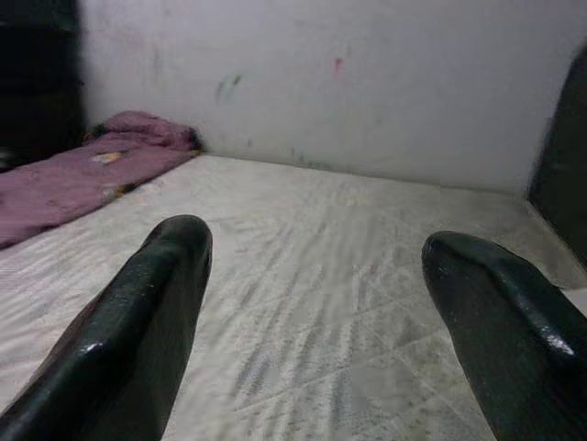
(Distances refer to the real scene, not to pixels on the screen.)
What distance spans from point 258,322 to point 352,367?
18.6 centimetres

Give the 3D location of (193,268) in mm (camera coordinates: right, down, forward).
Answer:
(-24, 11, 85)

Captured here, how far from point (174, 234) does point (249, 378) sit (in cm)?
53.3

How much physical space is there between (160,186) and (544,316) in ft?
4.189

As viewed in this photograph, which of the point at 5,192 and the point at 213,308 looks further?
the point at 5,192

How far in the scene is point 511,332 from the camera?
0.067m

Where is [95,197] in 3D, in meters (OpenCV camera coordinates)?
(-0.585, -0.064, 1.078)

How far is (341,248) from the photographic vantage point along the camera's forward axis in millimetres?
920

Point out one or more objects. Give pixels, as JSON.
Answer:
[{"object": "white wall", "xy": [367, 83]}]

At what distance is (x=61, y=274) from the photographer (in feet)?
2.559

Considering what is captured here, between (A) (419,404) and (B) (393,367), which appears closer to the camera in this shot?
(A) (419,404)

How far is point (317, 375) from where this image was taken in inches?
22.57

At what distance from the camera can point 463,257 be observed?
8.3cm

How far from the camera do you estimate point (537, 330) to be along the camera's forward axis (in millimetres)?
61

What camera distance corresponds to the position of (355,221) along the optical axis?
1.061 m

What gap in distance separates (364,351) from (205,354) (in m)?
0.263

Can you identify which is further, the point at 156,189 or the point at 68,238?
the point at 156,189

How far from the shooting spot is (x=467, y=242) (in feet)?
0.287
